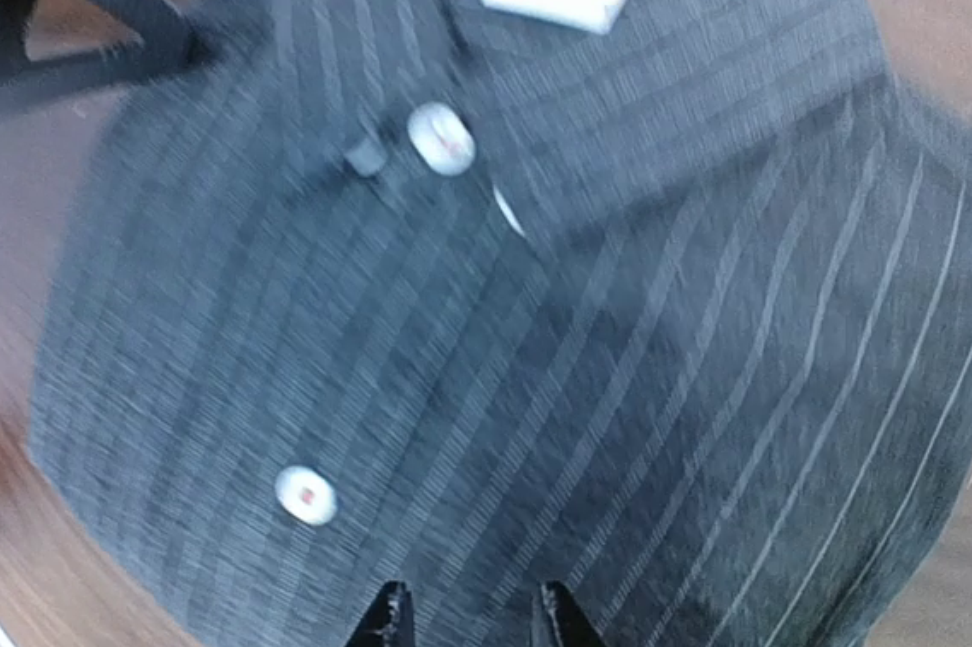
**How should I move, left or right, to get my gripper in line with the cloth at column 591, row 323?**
Confirmed: right.

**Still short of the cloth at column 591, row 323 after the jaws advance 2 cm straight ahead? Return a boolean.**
True

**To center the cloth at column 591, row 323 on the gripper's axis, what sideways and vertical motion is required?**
It's 2.4 cm to the right and 3.7 cm up in the gripper's frame.

